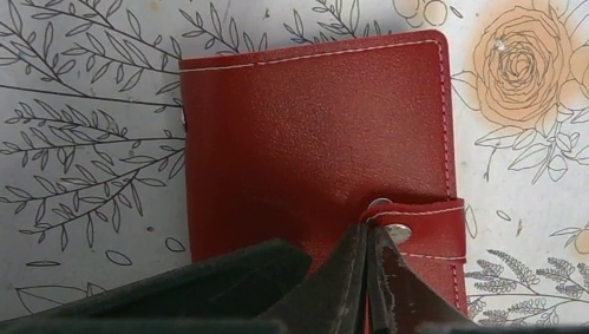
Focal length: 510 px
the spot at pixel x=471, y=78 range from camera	164 mm
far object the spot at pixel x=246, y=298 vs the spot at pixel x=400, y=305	The spot at pixel x=246, y=298
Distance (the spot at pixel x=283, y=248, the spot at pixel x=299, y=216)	12 mm
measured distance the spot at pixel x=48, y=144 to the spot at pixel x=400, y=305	105 mm
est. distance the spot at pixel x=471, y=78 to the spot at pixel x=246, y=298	100 mm
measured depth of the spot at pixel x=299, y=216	151 mm
